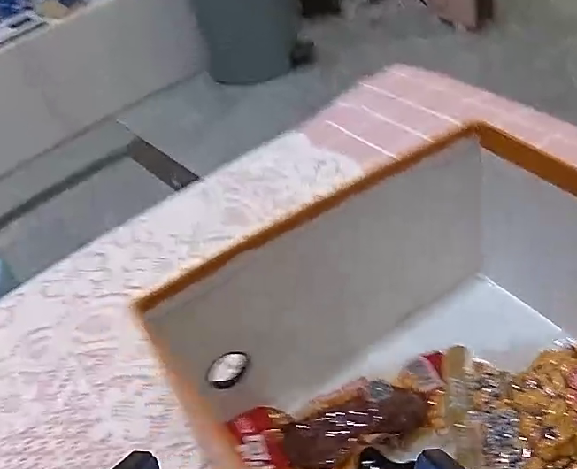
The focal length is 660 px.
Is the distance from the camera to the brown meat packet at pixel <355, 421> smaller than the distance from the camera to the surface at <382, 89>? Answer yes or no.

Yes

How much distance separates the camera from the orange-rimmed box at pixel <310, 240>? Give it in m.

0.312 meters

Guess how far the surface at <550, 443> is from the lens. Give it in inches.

9.3 inches

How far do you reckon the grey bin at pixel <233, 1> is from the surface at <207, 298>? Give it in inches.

52.9 inches

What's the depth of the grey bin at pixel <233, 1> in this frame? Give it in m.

1.498 meters

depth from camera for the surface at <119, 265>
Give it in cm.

47.7 centimeters

